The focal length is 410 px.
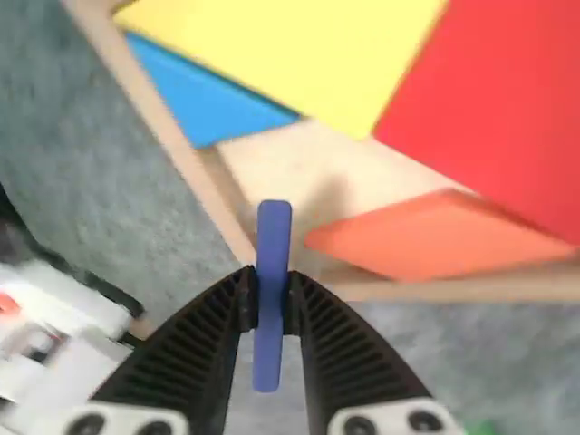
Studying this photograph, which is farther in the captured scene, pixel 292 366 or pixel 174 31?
pixel 292 366

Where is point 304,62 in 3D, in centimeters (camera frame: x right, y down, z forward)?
(0.4, -3.6, 9.8)

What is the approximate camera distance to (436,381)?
0.627 ft

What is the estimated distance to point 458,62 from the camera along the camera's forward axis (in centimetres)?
8.8

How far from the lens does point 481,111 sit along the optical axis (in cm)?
9.4

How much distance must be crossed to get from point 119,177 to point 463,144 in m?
0.121

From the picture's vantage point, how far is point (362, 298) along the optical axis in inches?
6.02

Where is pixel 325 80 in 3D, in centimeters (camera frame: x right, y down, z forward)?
(1.0, -3.2, 9.9)

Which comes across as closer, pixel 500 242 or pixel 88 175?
pixel 500 242

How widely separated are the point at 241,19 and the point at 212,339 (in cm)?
7.5

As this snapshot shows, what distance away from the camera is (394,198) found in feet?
0.418

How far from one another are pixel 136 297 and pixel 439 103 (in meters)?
0.178

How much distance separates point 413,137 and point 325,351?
0.183ft

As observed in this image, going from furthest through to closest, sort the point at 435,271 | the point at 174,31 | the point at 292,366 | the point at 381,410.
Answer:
1. the point at 292,366
2. the point at 435,271
3. the point at 174,31
4. the point at 381,410

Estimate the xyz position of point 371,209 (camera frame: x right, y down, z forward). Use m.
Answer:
(0.028, -0.002, 0.133)

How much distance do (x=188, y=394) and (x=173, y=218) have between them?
9.4 centimetres

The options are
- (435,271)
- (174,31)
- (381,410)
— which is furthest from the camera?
(435,271)

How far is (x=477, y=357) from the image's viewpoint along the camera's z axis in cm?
17.4

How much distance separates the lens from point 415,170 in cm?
11.9

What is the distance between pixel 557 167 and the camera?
97 millimetres

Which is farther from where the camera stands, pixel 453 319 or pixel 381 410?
pixel 453 319

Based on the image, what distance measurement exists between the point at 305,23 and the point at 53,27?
8.0 centimetres

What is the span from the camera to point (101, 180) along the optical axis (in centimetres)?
16.1
